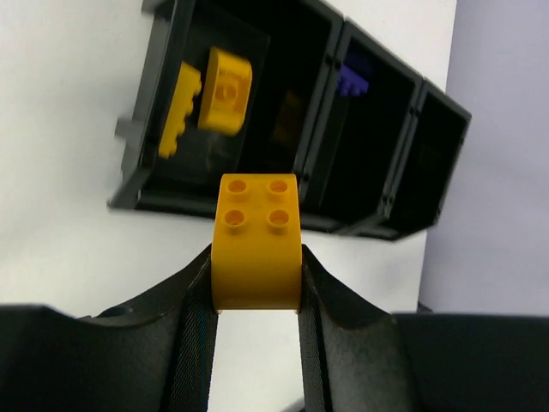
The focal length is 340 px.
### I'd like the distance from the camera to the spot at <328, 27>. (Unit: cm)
Approximately 24.0 centimeters.

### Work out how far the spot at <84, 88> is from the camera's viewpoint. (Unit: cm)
22.7 centimeters.

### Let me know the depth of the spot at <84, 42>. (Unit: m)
About 0.221 meters.

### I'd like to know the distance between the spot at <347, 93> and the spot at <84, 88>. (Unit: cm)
Roughly 24.7 centimeters.

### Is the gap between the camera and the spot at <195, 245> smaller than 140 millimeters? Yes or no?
No.

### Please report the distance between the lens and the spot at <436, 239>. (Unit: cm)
Its depth is about 59.8 centimeters.

